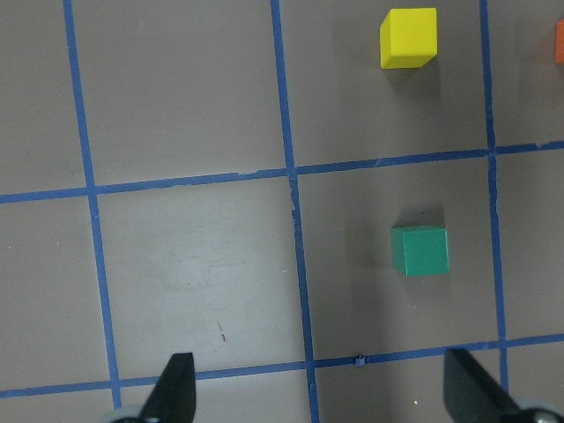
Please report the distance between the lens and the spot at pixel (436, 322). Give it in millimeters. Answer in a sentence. The distance between the lens and the spot at pixel (436, 322) is 501 millimeters.
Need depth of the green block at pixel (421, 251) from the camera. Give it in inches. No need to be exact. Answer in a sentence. The distance from the camera to the green block at pixel (421, 251) is 17 inches.
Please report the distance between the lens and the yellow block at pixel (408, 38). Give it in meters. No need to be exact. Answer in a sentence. The yellow block at pixel (408, 38) is at a depth of 0.43 meters.
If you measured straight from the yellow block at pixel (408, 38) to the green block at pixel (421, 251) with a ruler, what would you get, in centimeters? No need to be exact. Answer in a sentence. The straight-line distance between the yellow block at pixel (408, 38) and the green block at pixel (421, 251) is 23 centimeters.
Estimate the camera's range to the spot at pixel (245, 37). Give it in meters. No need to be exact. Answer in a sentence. The distance between the lens and the spot at pixel (245, 37) is 0.47 meters.
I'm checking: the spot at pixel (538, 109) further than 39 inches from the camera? no
